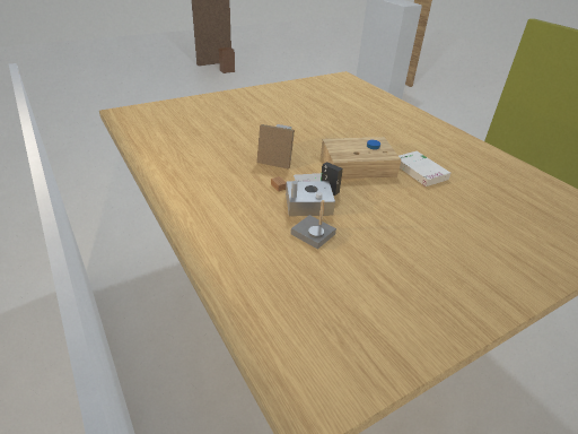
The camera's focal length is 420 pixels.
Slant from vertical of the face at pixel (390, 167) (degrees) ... 0
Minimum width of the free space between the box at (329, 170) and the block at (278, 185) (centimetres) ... 8.6
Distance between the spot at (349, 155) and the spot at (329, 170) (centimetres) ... 12.4
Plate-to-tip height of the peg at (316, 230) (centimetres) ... 0.7
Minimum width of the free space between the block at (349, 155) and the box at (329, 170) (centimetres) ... 4.0
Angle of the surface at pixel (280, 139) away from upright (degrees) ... 14
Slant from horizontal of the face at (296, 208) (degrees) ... 89
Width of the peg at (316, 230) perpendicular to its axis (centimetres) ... 3.5
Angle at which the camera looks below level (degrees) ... 37
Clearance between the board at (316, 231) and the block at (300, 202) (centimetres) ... 1.8
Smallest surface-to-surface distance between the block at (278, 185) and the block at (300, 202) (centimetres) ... 2.2
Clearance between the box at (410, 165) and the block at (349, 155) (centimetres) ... 1.3
